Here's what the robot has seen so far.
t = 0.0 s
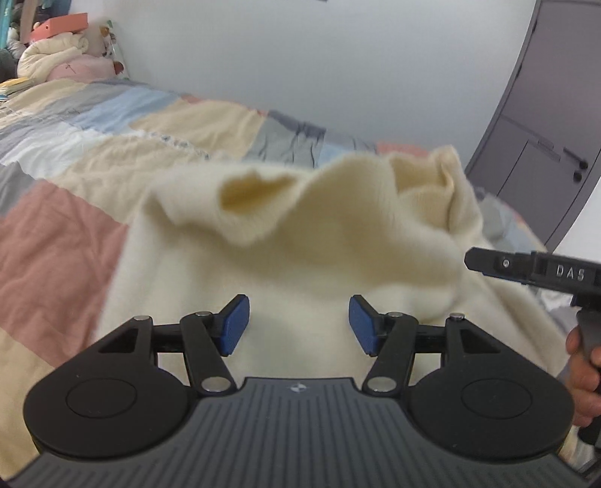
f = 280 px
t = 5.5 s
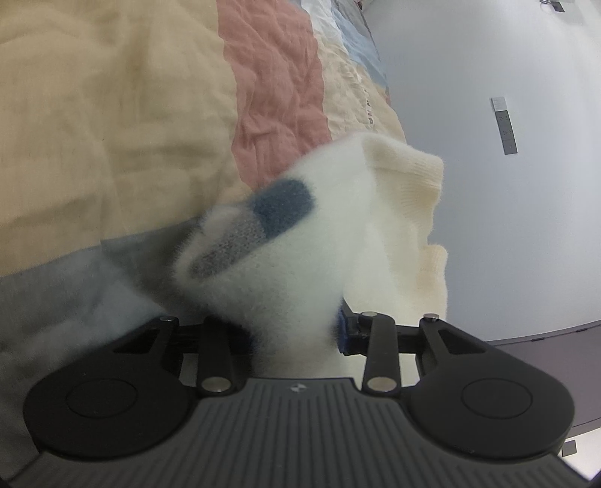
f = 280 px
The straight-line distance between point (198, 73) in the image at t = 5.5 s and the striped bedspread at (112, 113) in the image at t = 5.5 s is 6.4 centimetres.
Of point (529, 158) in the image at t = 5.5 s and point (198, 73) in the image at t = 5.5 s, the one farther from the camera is point (529, 158) in the image at t = 5.5 s.
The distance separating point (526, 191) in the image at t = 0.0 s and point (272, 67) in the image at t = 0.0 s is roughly 154.7 centimetres.
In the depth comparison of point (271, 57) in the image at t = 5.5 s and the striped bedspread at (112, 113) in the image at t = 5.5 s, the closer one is the striped bedspread at (112, 113) in the image at t = 5.5 s.
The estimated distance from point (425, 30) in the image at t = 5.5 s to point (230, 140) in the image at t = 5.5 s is 182.5 centimetres.
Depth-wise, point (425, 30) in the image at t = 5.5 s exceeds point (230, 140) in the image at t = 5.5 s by 110.4 centimetres.
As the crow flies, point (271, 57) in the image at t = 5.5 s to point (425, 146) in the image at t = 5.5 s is 155.7 centimetres.
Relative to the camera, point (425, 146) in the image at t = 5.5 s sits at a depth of 151.3 centimetres.
